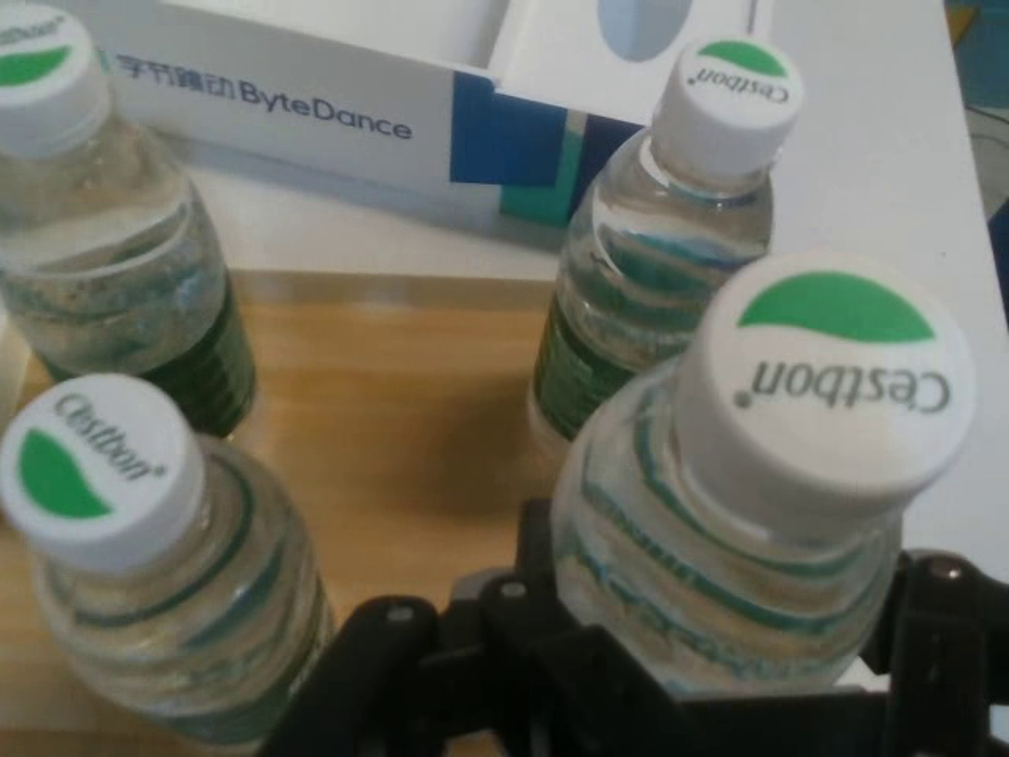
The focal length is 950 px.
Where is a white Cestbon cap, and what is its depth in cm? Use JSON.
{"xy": [103, 473], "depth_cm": 16.3}
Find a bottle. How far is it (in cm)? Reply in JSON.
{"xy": [114, 276], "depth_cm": 24.5}
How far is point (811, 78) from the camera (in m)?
0.50
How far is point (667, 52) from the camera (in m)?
0.39
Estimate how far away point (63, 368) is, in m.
0.27
